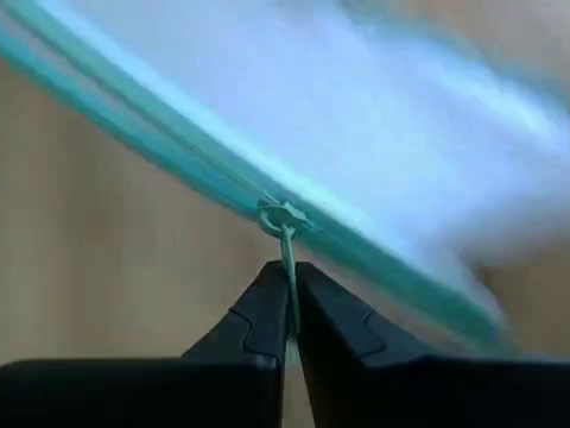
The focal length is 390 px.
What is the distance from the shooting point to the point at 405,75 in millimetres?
265

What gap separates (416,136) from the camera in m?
0.25

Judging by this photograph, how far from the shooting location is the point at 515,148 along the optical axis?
0.25 meters

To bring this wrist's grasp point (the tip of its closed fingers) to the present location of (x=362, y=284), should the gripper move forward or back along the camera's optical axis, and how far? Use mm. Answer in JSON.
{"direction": "forward", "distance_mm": 86}

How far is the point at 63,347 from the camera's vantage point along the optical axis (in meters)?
0.16

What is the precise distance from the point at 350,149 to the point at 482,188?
0.08 metres

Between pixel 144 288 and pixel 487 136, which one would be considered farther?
pixel 487 136

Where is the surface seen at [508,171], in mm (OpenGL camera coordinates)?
(137, 26, -245)

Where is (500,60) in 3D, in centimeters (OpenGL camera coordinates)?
(14.9, 10.6, -27.5)

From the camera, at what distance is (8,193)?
181 mm

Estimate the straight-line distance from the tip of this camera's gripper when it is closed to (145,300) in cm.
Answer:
9.6

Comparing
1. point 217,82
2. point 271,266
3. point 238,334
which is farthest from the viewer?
point 217,82

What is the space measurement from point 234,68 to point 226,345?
0.21 metres

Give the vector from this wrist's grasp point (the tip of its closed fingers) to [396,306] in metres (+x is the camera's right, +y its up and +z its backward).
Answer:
(0.053, -0.027, -0.086)

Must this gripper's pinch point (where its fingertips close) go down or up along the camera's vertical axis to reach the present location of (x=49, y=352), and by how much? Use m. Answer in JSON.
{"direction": "down", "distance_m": 0.042}

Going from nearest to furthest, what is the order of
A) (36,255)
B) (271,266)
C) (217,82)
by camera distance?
(271,266), (36,255), (217,82)

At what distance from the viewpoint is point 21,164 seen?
0.19 meters

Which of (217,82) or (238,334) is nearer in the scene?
(238,334)

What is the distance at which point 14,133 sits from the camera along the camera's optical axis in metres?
0.19

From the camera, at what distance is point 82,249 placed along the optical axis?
0.18m

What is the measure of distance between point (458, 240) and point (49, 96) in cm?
24.4

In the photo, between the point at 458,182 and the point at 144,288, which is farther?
the point at 458,182

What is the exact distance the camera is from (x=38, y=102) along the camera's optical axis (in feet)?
0.66

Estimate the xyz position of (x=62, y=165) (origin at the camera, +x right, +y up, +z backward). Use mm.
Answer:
(-116, 25, -191)

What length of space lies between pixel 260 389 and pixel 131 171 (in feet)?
0.60

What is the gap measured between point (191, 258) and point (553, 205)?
213mm

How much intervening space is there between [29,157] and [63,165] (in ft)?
0.06
